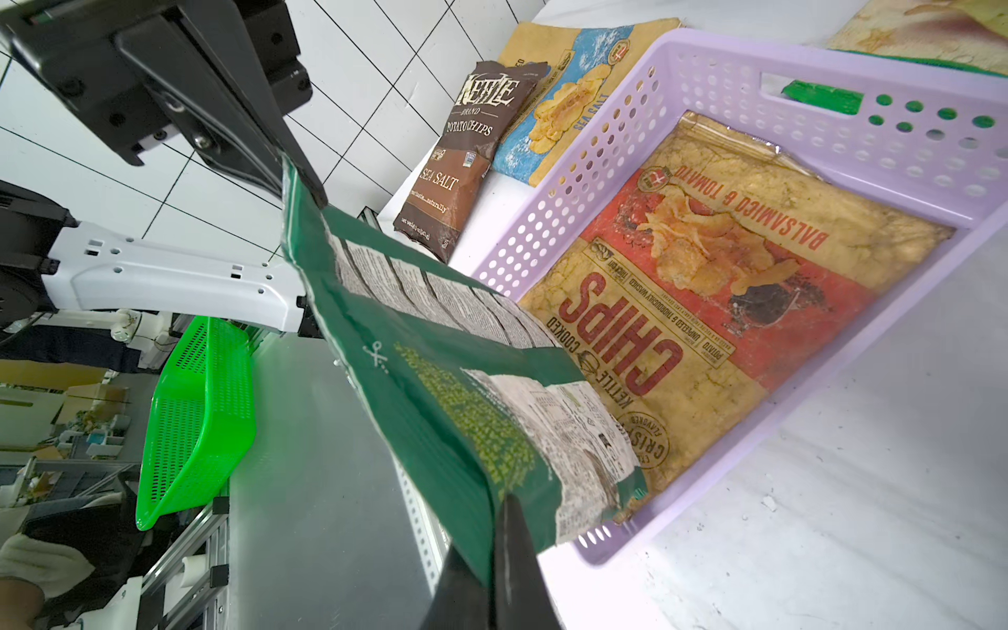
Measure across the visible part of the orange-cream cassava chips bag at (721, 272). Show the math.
True size ≈ 21.0 cm
Endpoints: (634, 174), (802, 363)
Size in pixels = sqrt((802 - 634)^2 + (363 - 174)^2) = 253 px
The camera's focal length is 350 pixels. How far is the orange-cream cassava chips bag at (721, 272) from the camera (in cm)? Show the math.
Depth = focal length * true size / size in pixels = 350 * 21.0 / 253 = 29.1 cm
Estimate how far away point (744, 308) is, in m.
0.276
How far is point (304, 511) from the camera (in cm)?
52.0
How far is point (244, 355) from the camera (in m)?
0.758
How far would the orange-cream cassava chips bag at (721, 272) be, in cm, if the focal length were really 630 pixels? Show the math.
Depth = focal length * true size / size in pixels = 630 * 21.0 / 253 = 52.3 cm
